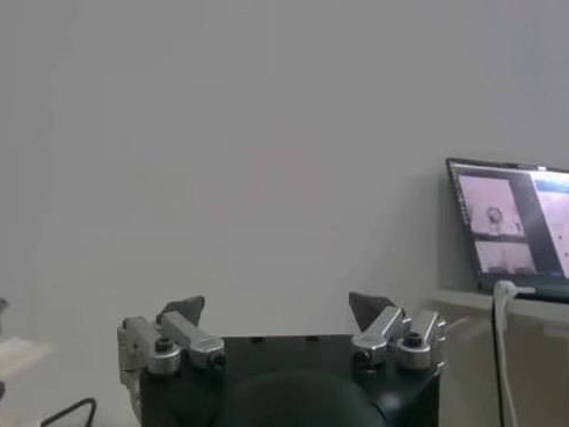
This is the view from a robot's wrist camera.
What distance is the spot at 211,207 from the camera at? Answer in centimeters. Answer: 66.8 cm.
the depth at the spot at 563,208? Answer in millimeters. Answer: 733 mm.
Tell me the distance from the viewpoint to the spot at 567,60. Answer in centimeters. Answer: 85.1 cm.
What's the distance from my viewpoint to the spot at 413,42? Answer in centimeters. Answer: 77.0 cm.
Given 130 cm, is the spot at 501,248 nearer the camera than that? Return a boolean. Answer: True
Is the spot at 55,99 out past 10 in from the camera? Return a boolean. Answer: True
